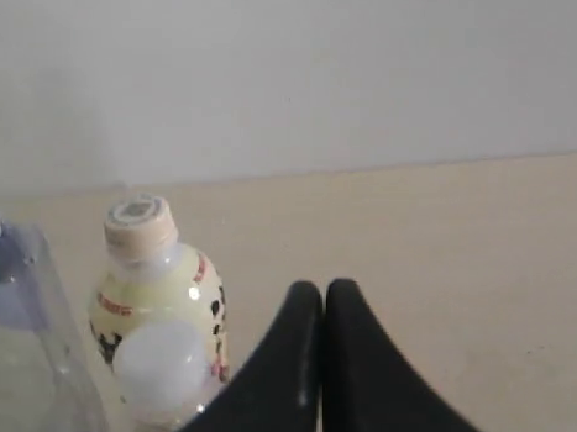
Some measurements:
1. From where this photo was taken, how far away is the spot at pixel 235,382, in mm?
85 mm
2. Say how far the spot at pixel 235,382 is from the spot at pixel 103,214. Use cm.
62.7 cm
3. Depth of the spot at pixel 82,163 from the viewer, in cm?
70.9 cm
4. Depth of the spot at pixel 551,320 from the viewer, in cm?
48.7 cm
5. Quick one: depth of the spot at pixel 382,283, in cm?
54.3 cm
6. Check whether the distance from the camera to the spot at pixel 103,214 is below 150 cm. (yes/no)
yes
